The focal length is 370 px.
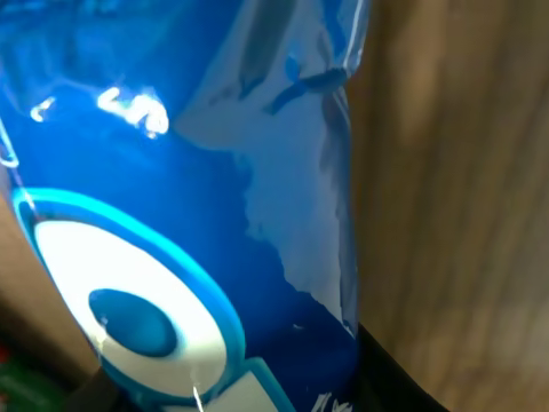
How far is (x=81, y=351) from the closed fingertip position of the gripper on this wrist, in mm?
52

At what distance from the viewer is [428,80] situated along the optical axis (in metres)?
0.07

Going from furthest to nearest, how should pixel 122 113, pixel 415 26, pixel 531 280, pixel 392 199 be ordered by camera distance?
pixel 531 280 > pixel 392 199 > pixel 415 26 > pixel 122 113

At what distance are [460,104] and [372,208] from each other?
28 millimetres

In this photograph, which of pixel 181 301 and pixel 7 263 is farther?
pixel 7 263

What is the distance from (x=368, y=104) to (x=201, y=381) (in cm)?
5.8

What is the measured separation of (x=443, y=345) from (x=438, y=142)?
77 mm

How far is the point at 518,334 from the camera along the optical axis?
126 millimetres

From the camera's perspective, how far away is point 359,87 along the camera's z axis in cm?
7.1

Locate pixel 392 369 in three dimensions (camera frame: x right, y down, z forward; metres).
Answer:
(0.021, 0.029, 0.068)

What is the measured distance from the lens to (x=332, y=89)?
5.6 centimetres

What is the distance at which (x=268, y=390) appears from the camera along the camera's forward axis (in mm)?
62

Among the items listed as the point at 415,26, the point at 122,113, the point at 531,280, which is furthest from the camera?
the point at 531,280

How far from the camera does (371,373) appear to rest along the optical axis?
6.8cm

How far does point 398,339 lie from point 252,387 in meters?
0.07

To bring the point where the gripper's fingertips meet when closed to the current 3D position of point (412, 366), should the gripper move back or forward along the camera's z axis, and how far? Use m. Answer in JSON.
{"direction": "forward", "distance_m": 0.036}

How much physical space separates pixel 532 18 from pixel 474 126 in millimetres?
20

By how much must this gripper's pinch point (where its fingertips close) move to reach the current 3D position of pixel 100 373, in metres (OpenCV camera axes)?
(-0.022, -0.005, -0.033)

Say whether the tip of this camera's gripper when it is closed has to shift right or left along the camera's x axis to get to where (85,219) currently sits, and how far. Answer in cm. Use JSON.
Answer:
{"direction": "left", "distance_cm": 1.8}

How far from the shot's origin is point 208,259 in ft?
0.17

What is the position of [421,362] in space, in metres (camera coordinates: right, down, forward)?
(0.050, 0.053, 0.130)

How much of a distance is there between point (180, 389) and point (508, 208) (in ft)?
0.28

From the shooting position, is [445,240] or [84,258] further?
[445,240]

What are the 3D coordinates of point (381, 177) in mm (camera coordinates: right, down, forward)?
(23, -6, 84)

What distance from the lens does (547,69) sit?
0.07m

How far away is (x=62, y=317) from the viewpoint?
0.321 feet

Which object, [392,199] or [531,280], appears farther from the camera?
[531,280]
